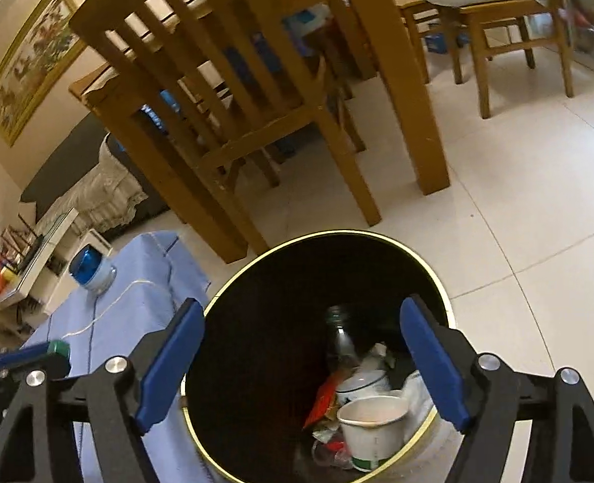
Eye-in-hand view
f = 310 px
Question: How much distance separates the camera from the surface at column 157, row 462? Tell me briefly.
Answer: 0.17 m.

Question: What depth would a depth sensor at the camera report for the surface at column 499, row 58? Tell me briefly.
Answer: Maybe 1.18 m.

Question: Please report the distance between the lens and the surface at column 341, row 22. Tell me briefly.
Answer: Somewhere near 1.50 m.

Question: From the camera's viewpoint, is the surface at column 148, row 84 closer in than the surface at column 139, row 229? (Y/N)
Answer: Y

